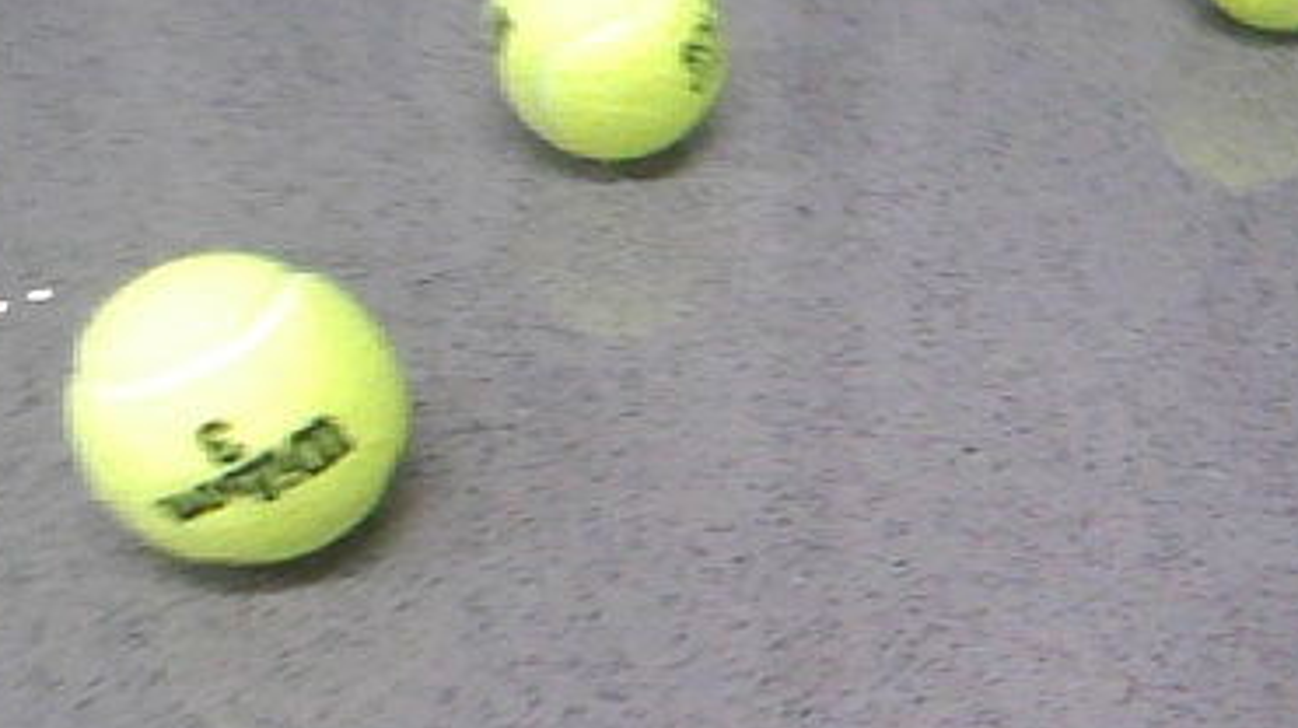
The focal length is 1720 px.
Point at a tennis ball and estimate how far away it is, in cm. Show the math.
Location: (236, 393)
Endpoints: (237, 253), (237, 561)
Size in pixels = 561 - 253 = 308 px
Real size ≈ 6.6 cm
Distance = focal length * real size / size in pixels = 1720 * 6.6 / 308 = 36.9 cm
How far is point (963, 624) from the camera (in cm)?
40.9
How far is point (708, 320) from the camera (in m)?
0.49
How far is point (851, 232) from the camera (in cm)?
52.3
